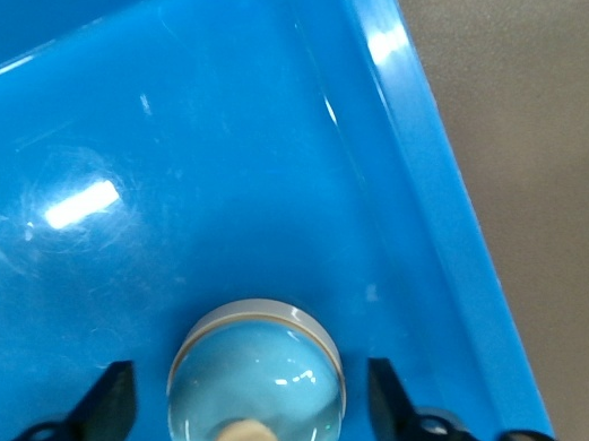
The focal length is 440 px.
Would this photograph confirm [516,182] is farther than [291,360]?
Yes

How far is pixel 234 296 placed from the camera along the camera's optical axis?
162mm

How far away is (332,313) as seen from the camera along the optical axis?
16.3 centimetres

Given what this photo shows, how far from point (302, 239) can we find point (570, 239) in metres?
0.099

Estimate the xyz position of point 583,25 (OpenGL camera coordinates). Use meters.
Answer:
(0.101, 0.068, -0.153)

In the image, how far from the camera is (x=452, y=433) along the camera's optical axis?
10.6 centimetres

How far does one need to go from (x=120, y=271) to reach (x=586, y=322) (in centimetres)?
17.7

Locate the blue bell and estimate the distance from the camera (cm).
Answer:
(254,392), 12.8 cm

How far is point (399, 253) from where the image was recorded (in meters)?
0.155

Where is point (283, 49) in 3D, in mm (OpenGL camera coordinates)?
(-4, 59, -149)

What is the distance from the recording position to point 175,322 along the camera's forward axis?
0.164m

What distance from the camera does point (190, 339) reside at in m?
0.148

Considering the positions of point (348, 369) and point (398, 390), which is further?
point (348, 369)

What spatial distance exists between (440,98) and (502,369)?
3.60 inches

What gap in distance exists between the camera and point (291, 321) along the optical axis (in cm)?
14.6

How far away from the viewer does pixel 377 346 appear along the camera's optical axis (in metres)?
0.165

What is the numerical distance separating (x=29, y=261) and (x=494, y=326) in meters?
0.162
